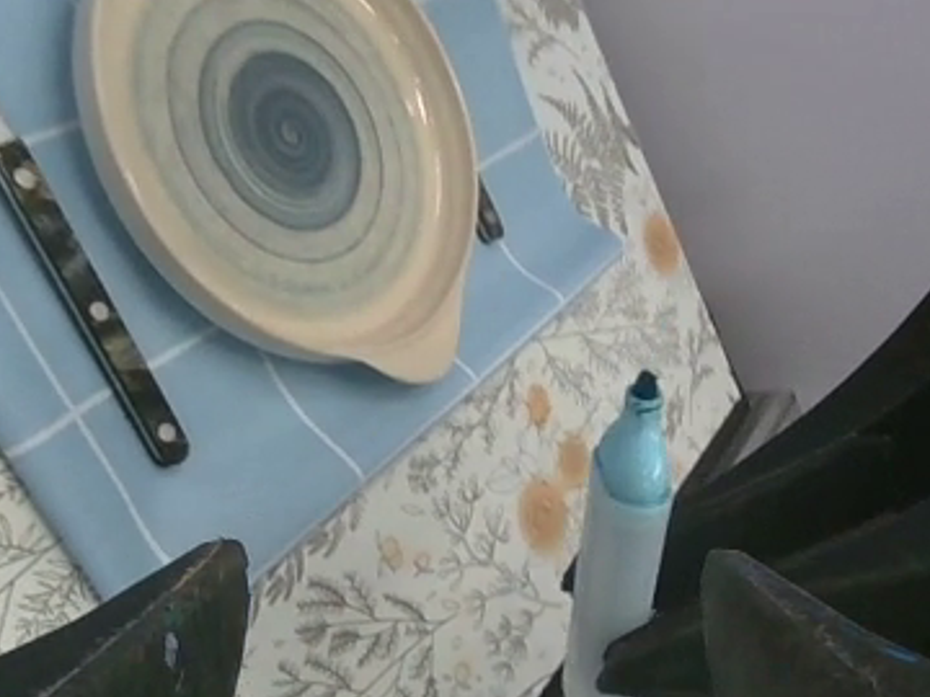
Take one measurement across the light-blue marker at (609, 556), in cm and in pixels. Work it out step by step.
Real span ≈ 1.7 cm
Opposite edges: (578, 552), (660, 565)
Span in pixels = √((660 - 578)² + (565 - 552)²) = 83 px
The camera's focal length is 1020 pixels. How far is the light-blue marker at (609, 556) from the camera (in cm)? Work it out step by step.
Depth = focal length · real span / span in pixels = 1020 · 1.7 / 83 = 20.9 cm
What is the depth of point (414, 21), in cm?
44.5
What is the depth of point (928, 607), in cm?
21.1
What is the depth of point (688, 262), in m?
0.658
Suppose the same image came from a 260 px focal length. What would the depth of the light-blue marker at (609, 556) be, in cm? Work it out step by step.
Depth = focal length · real span / span in pixels = 260 · 1.7 / 83 = 5.3 cm
